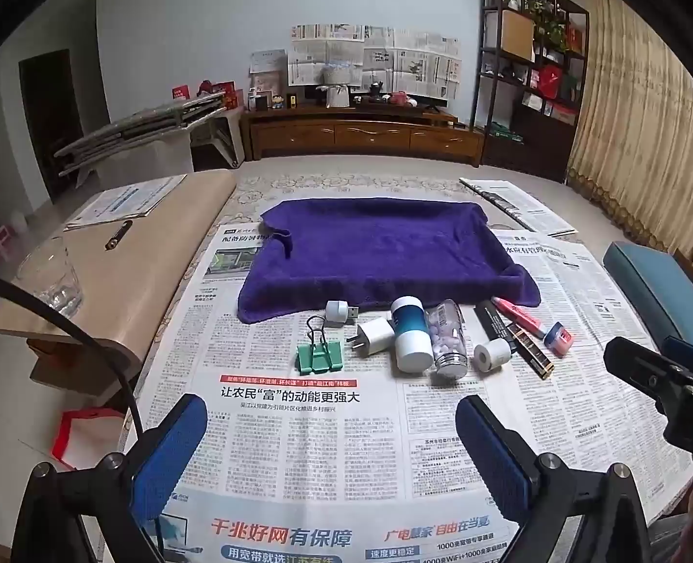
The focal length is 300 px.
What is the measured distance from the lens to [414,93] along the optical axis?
1914 millimetres

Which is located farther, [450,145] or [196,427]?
[450,145]

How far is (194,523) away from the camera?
0.510ft

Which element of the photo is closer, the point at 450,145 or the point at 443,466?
the point at 443,466

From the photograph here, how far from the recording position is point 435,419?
0.790 feet

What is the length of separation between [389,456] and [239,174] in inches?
79.56

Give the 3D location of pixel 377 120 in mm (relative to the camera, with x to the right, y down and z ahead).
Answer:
(241, -1209, 1997)

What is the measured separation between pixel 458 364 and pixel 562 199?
2542mm

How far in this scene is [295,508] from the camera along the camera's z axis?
0.178m

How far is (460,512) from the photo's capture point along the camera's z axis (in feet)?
0.573

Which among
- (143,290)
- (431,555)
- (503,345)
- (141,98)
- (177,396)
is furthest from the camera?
(141,98)

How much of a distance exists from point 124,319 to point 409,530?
35.3cm

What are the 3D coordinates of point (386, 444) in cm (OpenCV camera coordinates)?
(3.5, 13.6, 22.4)

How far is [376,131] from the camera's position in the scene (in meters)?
2.003

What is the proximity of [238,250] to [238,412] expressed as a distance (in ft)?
0.870

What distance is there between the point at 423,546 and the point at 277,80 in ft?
8.849

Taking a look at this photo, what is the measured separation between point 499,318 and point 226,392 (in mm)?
314

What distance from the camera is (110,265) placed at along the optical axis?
33.4 cm

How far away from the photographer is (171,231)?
15.88 inches

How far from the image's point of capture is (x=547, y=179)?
2.291 metres

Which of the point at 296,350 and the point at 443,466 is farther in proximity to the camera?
the point at 296,350

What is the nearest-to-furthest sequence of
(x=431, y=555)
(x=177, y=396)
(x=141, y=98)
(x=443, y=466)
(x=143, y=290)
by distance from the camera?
1. (x=431, y=555)
2. (x=443, y=466)
3. (x=177, y=396)
4. (x=143, y=290)
5. (x=141, y=98)

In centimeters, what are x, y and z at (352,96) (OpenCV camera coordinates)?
(6.3, -138.8, 192.7)
